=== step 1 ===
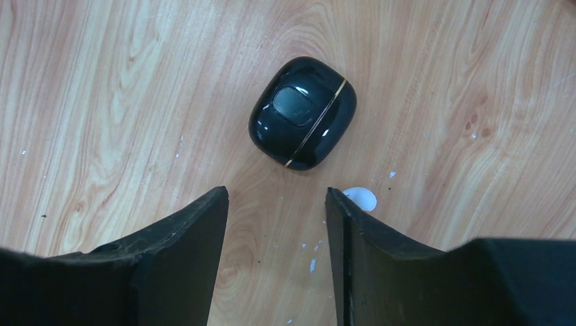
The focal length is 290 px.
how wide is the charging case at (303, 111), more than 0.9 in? Yes.
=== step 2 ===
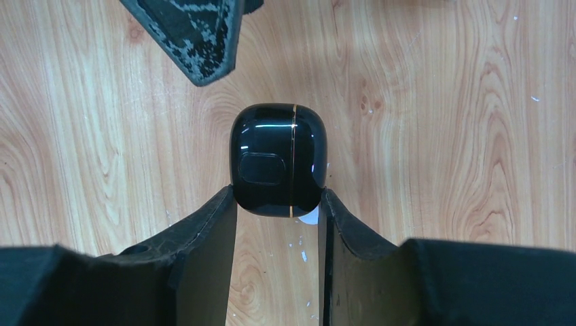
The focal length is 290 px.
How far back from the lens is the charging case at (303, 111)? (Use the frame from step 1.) ~5.4 in.
